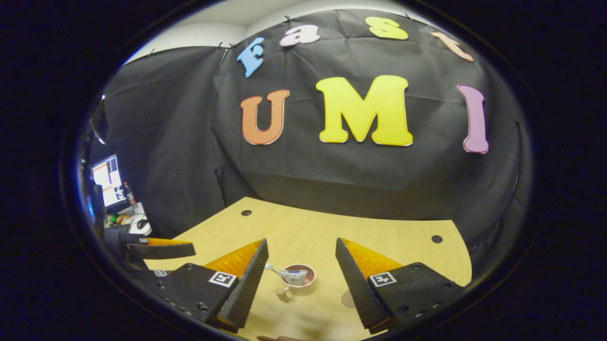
nearest pick (point (x=328, y=95), the worktop at (x=389, y=241)) ... The worktop at (x=389, y=241).
nearest pick (point (x=194, y=239), point (x=261, y=118)) ... Point (x=194, y=239).
nearest pick (point (x=284, y=157), point (x=245, y=201)) ... Point (x=284, y=157).
